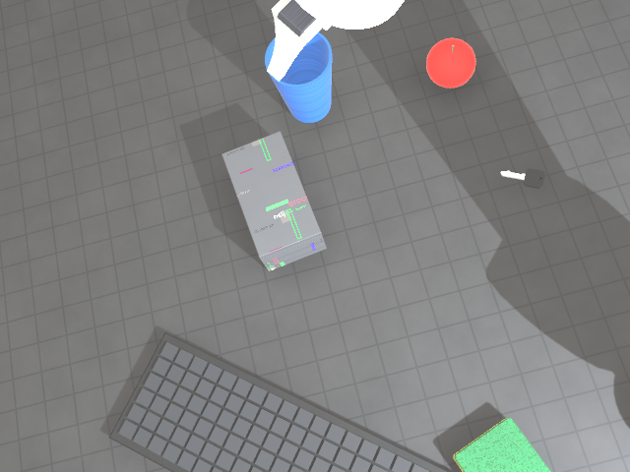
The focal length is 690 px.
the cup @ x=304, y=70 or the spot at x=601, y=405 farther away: the cup @ x=304, y=70
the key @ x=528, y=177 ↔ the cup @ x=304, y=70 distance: 11.8 inches
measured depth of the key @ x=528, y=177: 32.1 inches
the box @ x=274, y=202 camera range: 30.7 inches
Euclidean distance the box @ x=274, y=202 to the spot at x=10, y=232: 13.9 inches
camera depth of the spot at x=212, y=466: 29.3 inches
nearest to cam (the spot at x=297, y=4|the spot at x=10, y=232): the spot at x=297, y=4
